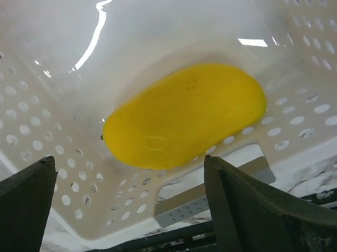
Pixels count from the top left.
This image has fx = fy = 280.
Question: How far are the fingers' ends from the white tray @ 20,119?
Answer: 10.9 centimeters away.

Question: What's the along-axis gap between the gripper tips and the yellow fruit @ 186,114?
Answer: 4.5 centimeters along the approach axis.

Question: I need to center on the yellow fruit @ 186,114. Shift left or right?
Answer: I'd say right.

